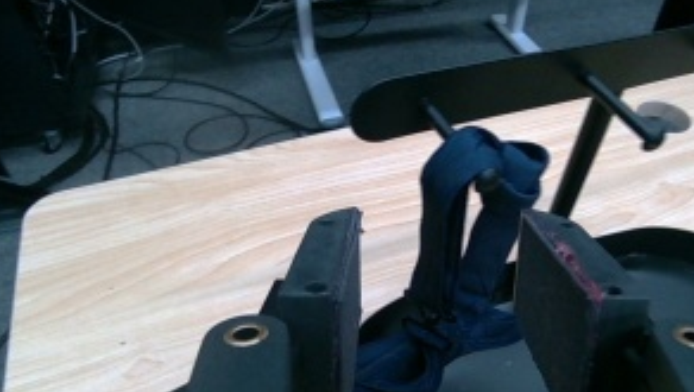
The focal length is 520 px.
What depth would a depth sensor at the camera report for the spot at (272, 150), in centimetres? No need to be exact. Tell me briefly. From the lens, the spot at (272, 150) is about 45 cm away.
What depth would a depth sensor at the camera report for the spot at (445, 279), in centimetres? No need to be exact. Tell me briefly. From the lens, the spot at (445, 279) is about 17 cm away.
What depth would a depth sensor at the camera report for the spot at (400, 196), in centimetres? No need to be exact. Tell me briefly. From the lens, the spot at (400, 196) is about 40 cm away.
